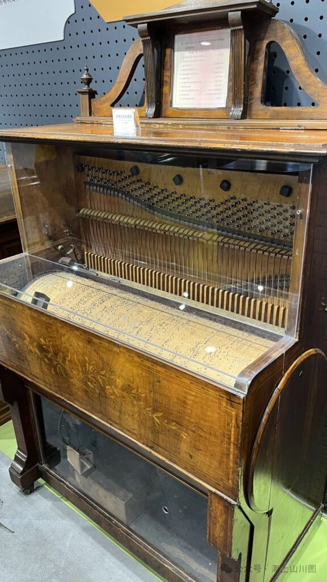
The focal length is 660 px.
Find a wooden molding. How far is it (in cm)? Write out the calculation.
Pixel: (237, 65)
Edge pixels: (237, 11), (238, 119)
Apparent span = sqrt((238 - 237)^2 + (119 - 11)^2) = 108 px
Actual span ≈ 35.0 cm
Depth = focal length * actual span / apparent span = 660 * 35.0 / 108 = 213.9 cm
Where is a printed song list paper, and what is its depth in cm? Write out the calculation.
Pixel: (201, 69)
Edge pixels: (194, 108), (208, 30)
Apparent span = sqrt((208 - 194)^2 + (108 - 30)^2) = 79 px
Actual span ≈ 27.0 cm
Depth = focal length * actual span / apparent span = 660 * 27.0 / 79 = 225.6 cm
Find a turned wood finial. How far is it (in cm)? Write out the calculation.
Pixel: (86, 94)
Edge pixels: (86, 116), (87, 65)
Apparent span = sqrt((87 - 86)^2 + (116 - 65)^2) = 51 px
Actual span ≈ 20.8 cm
Depth = focal length * actual span / apparent span = 660 * 20.8 / 51 = 269.2 cm
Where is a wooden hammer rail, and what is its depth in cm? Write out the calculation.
Pixel: (178, 231)
Edge pixels: (78, 213), (289, 253)
Apparent span = sqrt((289 - 78)^2 + (253 - 213)^2) = 215 px
Actual span ≈ 77.4 cm
Depth = focal length * actual span / apparent span = 660 * 77.4 / 215 = 237.6 cm
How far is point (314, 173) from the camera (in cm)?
187.0
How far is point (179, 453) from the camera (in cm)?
205.1
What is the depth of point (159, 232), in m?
2.393
